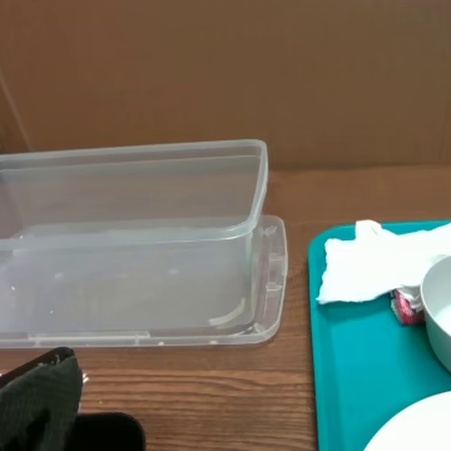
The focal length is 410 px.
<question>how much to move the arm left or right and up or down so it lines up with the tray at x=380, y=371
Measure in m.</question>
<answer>0.073 right, 0.147 down</answer>
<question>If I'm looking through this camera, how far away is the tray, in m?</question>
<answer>0.288</answer>
